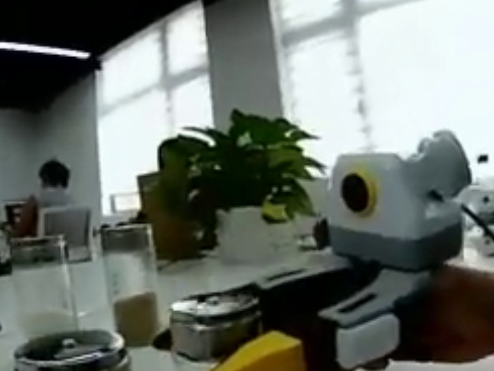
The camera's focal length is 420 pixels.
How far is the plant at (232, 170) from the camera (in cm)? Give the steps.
Real size ≈ 36.8 cm
Edge pixels: (160, 184), (307, 157)
Size in pixels = √((307 - 160)² + (184 - 157)²) = 149 px
Depth = focal length · real size / size in pixels = 420 · 36.8 / 149 = 103.7 cm
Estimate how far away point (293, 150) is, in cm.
92.6
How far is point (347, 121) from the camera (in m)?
2.456
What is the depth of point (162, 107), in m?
3.640
